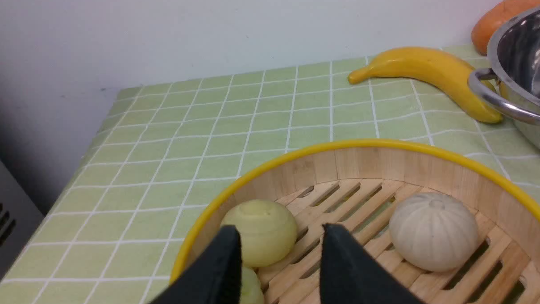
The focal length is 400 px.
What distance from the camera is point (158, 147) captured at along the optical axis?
1.520 feet

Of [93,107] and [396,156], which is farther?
[93,107]

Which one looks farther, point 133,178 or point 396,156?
point 133,178

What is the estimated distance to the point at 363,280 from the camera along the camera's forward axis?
0.08m

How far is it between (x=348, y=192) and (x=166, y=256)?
16.2 centimetres

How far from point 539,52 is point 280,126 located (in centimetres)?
27.1

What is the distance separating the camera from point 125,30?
1.814 feet

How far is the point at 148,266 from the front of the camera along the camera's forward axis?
325mm

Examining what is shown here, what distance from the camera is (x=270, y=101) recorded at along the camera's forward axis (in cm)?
50.2

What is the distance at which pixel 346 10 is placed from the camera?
1.675 ft

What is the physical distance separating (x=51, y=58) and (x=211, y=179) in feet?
1.18

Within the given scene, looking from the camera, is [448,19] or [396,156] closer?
[396,156]

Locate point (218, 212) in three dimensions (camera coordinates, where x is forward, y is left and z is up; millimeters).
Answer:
(315, 40, -47)

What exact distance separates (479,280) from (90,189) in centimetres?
36.2

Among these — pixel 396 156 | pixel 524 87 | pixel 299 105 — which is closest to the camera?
pixel 396 156

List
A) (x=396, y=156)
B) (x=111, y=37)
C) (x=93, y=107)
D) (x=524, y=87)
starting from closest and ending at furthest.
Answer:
(x=396, y=156), (x=524, y=87), (x=111, y=37), (x=93, y=107)

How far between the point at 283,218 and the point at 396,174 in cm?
11.8

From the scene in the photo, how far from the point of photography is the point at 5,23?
0.56 meters

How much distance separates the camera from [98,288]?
1.034 ft

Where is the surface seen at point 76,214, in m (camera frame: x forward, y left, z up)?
(0.392, 0.187, -0.061)

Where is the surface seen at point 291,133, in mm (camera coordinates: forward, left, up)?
(438, -23, 20)

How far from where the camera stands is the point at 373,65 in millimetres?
488

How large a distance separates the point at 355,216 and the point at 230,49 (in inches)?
12.93
